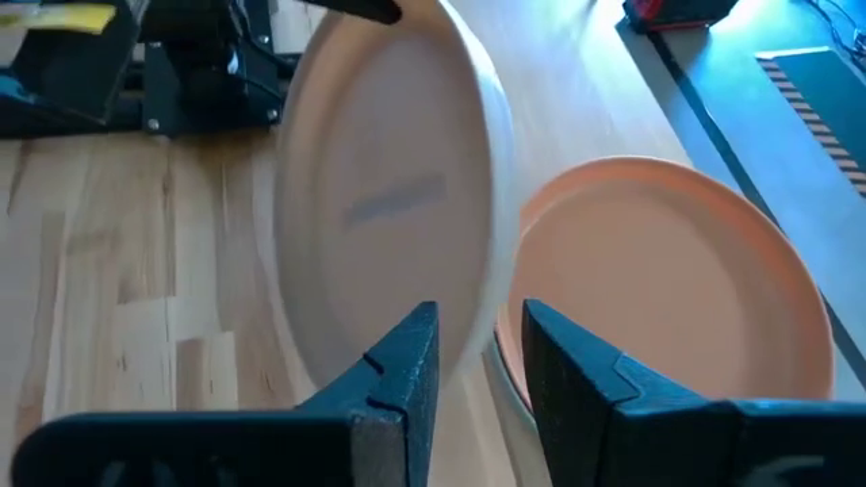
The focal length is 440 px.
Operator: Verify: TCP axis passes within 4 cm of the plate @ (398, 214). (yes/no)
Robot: yes
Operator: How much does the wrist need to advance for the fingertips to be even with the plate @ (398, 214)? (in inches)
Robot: About 3.4 in.
